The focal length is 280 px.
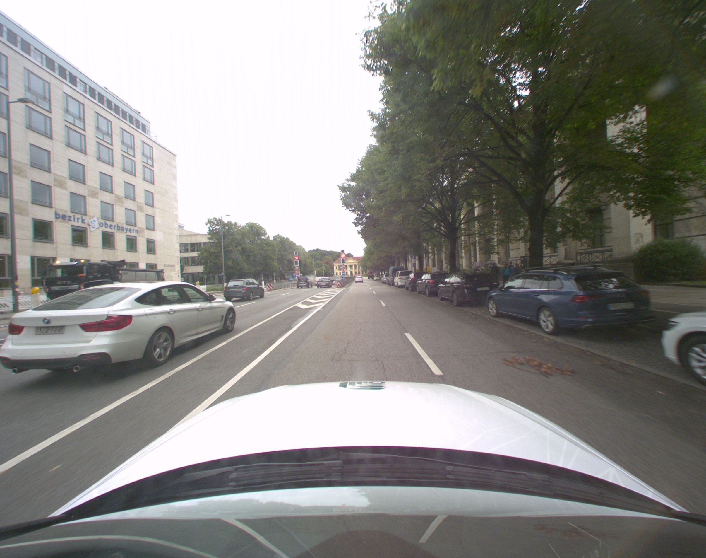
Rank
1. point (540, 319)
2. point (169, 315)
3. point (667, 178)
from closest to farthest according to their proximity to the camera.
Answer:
point (169, 315), point (540, 319), point (667, 178)

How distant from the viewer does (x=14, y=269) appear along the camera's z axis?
784 inches

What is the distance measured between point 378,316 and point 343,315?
1.36 meters

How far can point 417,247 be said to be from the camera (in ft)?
98.4

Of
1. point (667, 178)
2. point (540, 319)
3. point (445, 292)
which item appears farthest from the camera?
point (445, 292)

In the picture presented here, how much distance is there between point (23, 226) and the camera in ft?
74.7

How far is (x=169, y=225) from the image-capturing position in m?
40.0

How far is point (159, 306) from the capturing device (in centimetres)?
526

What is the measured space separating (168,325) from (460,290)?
1017 centimetres

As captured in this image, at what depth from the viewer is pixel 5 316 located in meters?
3.50

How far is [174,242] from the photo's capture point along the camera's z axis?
40935 mm

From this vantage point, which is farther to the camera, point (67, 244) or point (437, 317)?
point (67, 244)

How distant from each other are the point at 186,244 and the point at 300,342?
83.3 metres

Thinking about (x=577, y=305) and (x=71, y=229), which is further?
(x=71, y=229)

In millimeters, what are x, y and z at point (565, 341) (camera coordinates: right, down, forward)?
(4551, 1315, 6014)

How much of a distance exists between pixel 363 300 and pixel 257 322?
8.18m

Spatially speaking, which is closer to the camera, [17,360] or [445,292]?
[17,360]

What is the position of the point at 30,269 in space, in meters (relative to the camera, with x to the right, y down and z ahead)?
(-25.72, -0.80, 23.25)

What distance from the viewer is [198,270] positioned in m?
76.6

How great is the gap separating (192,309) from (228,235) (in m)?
66.1

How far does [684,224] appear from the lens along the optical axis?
55.6 feet

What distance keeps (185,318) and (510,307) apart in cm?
832

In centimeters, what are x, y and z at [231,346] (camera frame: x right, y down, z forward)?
(-268, 148, 638)
